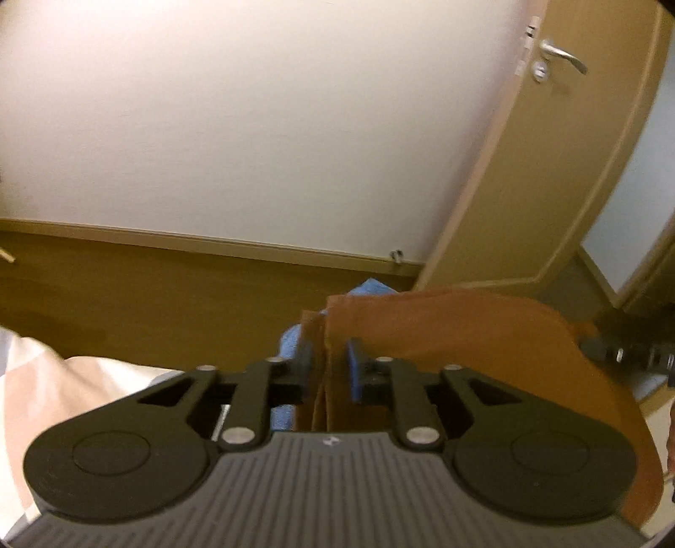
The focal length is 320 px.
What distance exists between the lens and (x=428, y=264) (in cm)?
96.9

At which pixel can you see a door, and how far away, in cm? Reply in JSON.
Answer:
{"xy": [561, 139], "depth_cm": 65.9}

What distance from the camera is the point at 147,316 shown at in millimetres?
983

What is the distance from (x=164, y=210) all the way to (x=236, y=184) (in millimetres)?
308

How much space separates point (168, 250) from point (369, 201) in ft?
2.751

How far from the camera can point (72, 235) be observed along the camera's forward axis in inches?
40.83

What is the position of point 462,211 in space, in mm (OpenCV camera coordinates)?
(351, -162, 794)

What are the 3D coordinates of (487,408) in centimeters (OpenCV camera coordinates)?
(3.9, 3.4, 6.7)

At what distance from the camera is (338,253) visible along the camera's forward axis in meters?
1.289

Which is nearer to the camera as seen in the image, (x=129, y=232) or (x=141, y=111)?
(x=141, y=111)

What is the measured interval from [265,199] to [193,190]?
0.849ft

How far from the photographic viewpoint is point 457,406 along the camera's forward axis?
2.92 inches

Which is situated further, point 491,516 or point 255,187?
point 255,187

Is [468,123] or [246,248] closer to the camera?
[468,123]

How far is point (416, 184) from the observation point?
107.5 cm

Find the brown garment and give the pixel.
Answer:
[464, 333]

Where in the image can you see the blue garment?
(291, 337)

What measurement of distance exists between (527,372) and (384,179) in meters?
0.994

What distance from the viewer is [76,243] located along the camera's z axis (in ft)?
3.543

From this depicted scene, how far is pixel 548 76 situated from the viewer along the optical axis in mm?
509
